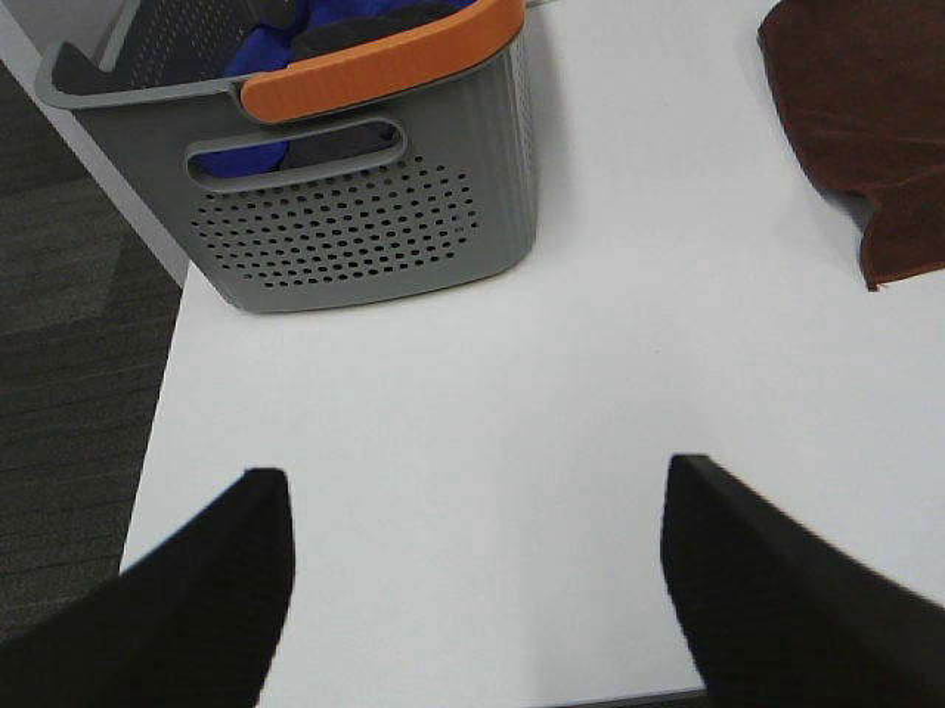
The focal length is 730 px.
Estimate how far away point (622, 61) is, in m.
0.619
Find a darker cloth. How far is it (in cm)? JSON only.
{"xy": [854, 65], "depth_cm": 55.6}
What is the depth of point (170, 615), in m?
0.076
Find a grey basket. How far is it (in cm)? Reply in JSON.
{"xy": [431, 213], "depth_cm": 43.3}
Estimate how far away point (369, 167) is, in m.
0.392
